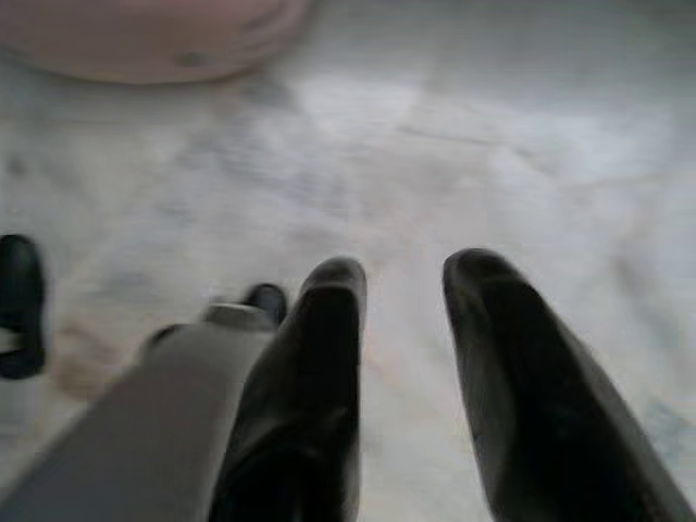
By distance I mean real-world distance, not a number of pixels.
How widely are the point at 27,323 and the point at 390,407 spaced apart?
0.52 meters

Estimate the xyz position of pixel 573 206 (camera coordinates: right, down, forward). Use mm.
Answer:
(354, -69, 693)

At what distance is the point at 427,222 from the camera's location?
64.8cm

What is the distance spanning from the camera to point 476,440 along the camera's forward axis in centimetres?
7.8

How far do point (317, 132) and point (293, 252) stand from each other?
0.570ft

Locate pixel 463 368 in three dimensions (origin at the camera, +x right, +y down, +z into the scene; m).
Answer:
(0.022, 0.023, 0.084)

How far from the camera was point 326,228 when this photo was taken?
2.063ft

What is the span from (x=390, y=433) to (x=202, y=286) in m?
0.35

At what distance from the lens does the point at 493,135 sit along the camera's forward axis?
2.165ft

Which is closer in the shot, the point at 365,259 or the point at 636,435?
the point at 636,435

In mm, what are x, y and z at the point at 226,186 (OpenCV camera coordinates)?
(-173, -89, 614)

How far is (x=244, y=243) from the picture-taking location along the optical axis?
2.038ft

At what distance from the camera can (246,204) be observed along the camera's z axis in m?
0.62

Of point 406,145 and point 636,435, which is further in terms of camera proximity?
point 406,145

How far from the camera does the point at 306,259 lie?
62.9 cm

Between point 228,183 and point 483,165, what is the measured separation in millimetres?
372

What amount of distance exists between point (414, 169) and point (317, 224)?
16.3cm

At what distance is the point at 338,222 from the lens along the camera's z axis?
2.065 ft

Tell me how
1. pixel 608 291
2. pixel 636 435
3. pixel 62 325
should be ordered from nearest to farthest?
pixel 636 435
pixel 62 325
pixel 608 291

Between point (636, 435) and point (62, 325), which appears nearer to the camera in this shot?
point (636, 435)

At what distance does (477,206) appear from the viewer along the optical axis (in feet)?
2.15

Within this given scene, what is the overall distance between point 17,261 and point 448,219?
603 millimetres

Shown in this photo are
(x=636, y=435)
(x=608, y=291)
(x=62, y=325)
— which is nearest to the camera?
(x=636, y=435)
